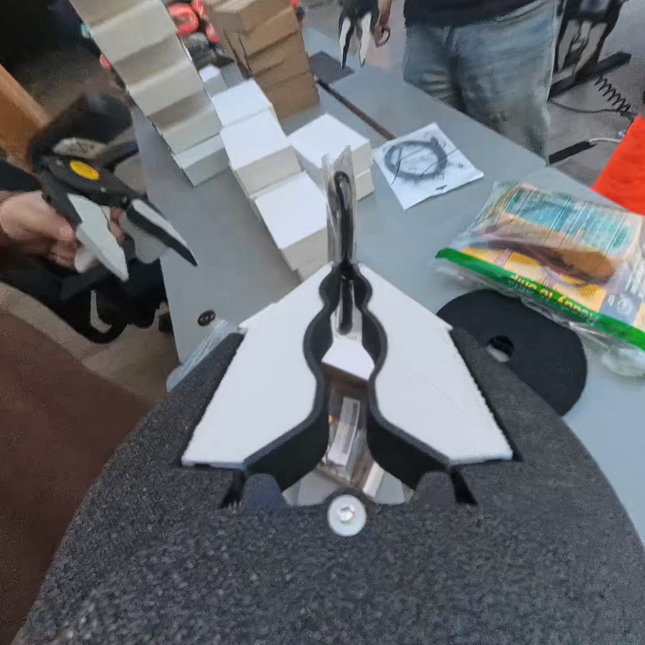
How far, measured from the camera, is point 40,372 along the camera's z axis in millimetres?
357

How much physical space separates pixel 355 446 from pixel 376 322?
33.1 centimetres

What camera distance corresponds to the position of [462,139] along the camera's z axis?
0.670 m

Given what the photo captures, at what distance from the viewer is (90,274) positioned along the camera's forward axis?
32.51 inches

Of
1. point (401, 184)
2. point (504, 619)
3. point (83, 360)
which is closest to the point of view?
point (504, 619)

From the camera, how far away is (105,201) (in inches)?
15.25

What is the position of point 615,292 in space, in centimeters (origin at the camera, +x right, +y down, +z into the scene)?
(36.9, -3.9, 38.7)

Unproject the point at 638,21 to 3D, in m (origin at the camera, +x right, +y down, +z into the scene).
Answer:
(2.025, -1.929, 1.842)

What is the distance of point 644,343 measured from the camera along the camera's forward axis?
1.122 feet

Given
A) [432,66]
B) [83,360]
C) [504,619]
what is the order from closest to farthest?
[504,619] < [432,66] < [83,360]

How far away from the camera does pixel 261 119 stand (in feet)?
2.022

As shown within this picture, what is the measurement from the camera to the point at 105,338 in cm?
108.4

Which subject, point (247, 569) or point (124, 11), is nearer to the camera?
point (247, 569)

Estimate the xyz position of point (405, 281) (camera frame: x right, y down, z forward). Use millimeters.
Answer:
(138, -70, 527)

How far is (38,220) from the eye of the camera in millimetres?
364

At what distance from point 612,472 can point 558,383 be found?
9.6 cm

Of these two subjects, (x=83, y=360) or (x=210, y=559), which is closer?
(x=210, y=559)

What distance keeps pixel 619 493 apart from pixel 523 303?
224 mm

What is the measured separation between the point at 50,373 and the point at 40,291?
25.55 inches

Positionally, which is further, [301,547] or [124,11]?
[124,11]

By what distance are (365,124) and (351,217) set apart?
0.819m

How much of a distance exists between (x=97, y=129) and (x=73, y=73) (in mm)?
5871

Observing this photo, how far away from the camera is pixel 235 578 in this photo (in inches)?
1.91
